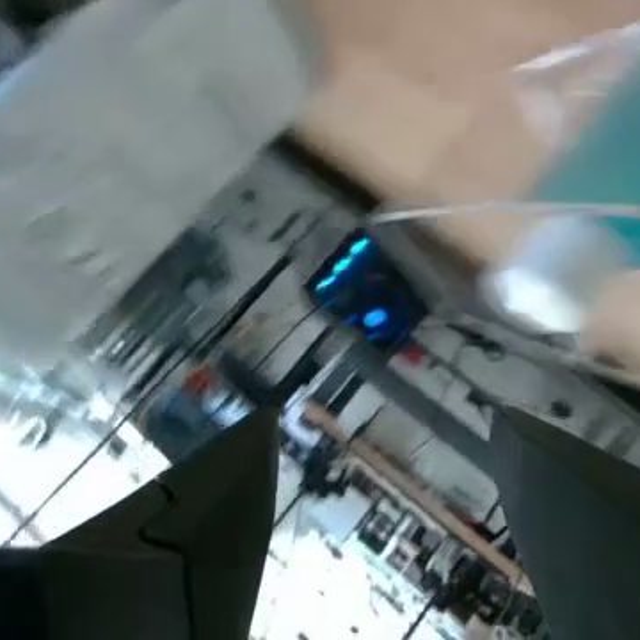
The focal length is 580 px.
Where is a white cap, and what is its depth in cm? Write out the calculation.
Location: (543, 285)
Opposite edges: (517, 321), (594, 218)
Size in pixels = sqrt((594 - 517)**2 + (321 - 218)**2) = 129 px
Actual size ~ 2.9 cm
Distance from the camera = focal length * actual size / size in pixels = 580 * 2.9 / 129 = 13.0 cm
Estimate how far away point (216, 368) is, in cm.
312.1
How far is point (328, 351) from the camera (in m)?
3.03
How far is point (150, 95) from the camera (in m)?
0.25
